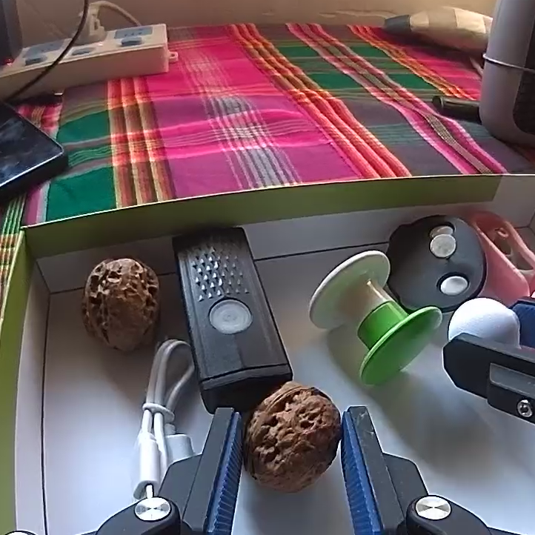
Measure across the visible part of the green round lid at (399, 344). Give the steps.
Actual size ≈ 3.2 cm
Edge pixels: (362, 382), (436, 308)
Apparent size = √((436 − 362)² + (382 − 308)²) = 105 px
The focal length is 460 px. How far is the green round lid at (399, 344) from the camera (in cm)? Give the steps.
Depth = focal length × actual size / apparent size = 460 × 3.2 / 105 = 14.0 cm
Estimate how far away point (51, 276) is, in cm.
15.8
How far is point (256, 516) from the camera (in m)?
0.121
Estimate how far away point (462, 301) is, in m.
0.159
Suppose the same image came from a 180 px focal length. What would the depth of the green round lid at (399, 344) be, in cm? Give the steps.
Depth = focal length × actual size / apparent size = 180 × 3.2 / 105 = 5.5 cm
